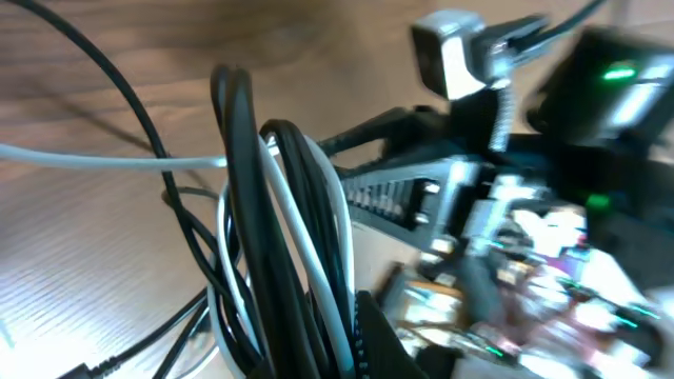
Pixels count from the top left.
Would pixel x=0, y=304 be farther from the viewpoint than pixel x=186, y=131? Format: JSON
Answer:
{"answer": false}
What's the straight distance from pixel x=186, y=118 over to pixel x=186, y=131 in inches? Format: JSON
Answer:
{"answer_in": 0.4}
Is pixel x=161, y=120 nearer the camera than pixel x=371, y=185 is? Format: JSON
Answer:
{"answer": false}
Which has the lower depth value, pixel x=186, y=118 or pixel x=619, y=75? Format: JSON
Answer:
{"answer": "pixel x=619, y=75"}
Let me know the depth of pixel x=296, y=93. I need it in inches. Format: JSON
Answer:
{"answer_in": 14.8}
